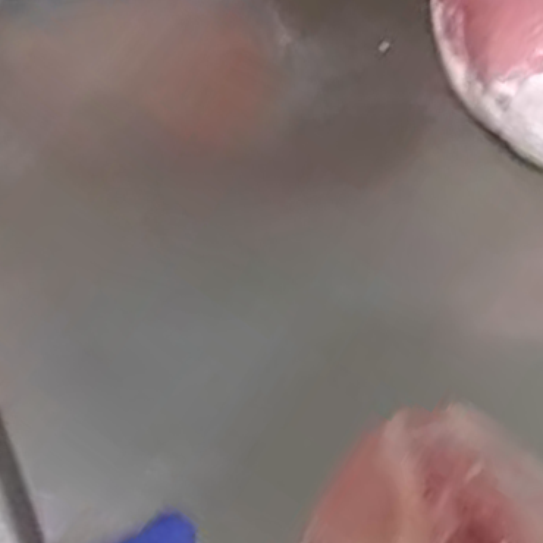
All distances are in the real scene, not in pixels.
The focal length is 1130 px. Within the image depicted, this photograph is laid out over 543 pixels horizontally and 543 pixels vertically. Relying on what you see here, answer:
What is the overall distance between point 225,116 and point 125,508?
0.64 meters

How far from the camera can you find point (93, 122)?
4.527 feet

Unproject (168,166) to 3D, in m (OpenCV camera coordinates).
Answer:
(-0.129, -0.131, 1.394)

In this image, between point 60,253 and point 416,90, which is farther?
point 60,253

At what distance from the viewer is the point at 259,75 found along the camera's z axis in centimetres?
135.8

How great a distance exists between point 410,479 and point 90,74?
945mm

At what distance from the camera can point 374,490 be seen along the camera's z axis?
0.55 meters

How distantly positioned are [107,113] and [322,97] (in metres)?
0.37

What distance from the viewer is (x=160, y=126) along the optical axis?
4.544 ft

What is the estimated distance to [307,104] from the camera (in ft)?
3.63

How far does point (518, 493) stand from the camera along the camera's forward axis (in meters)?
0.53

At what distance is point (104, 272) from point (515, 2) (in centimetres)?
69.5

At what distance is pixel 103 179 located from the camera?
1.40 metres

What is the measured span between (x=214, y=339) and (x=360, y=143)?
293mm

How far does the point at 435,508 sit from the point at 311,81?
26.88 inches

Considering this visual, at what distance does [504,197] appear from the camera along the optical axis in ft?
3.46

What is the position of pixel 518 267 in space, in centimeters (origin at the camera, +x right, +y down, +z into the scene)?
(22.6, -0.4, 103.7)

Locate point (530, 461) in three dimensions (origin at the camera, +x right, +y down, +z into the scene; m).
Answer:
(0.127, 0.093, 0.557)

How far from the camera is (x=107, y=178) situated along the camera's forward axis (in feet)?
4.59
